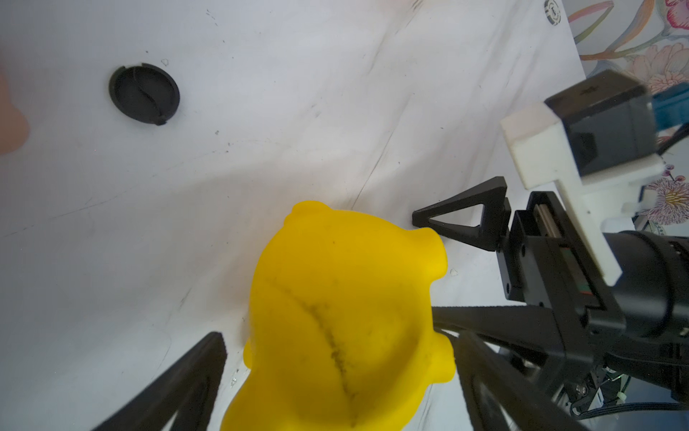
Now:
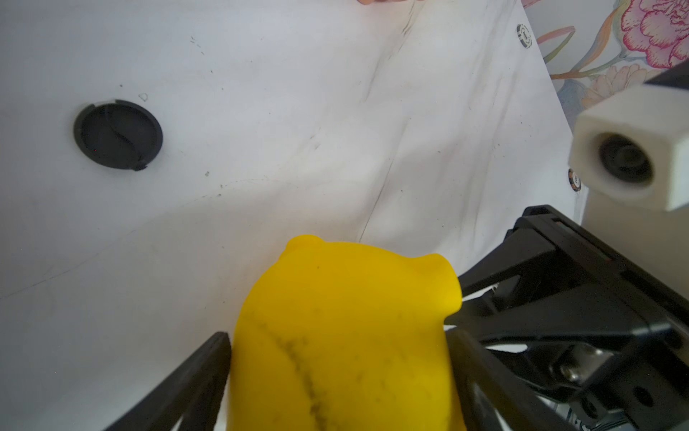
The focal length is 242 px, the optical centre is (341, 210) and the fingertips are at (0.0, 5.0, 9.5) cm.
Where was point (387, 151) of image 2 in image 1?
[387, 124]
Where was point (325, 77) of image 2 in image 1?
[329, 50]
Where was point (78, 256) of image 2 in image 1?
[111, 191]
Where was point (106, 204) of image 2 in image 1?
[133, 151]
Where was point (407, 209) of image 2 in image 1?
[404, 180]
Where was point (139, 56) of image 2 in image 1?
[162, 26]
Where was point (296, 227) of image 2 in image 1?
[296, 186]
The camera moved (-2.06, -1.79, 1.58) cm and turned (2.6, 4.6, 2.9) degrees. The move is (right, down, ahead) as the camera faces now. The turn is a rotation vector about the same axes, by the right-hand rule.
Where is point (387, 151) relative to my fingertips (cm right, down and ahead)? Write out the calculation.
Match in image 1: (387, 124)
Lens distortion: small
Without the rotation = (387, 124) rotated by (-2.6, -4.6, -2.9) degrees = (363, 135)
Disparity in x = 363 - 387 = -24 px
Pixels from centre = 363 - 341 = 22 px
Depth = (focal length · move right - pixels from centre · move ahead) / disparity = (242 · (-2.06) - 22 · 1.58) / (-24) = (-498.52 - 34.76) / (-24) = -533.28 / (-24) = 22.2 cm
Right of the camera ≈ 4.2 cm
Down from the camera ≈ -5.0 cm
From the fingertips = (right, down, depth) - fingertips = (4.2, -5.0, 22.2) - (0.0, 5.0, 9.5) = (4.2, -10.0, 12.7) cm
If I closed now, would that point be between the fingertips? no
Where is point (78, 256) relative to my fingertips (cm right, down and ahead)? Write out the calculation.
Match in image 1: (111, 191)
Lens distortion: small, but non-square pixels can throw off triangulation
Depth ≈ 11.7 cm
Right of the camera ≈ -12.8 cm
Down from the camera ≈ 2.1 cm
From the fingertips = (right, down, depth) - fingertips = (-12.8, 2.1, 11.7) - (0.0, 5.0, 9.5) = (-12.8, -2.9, 2.2) cm
If I closed now, would that point be between the fingertips? no
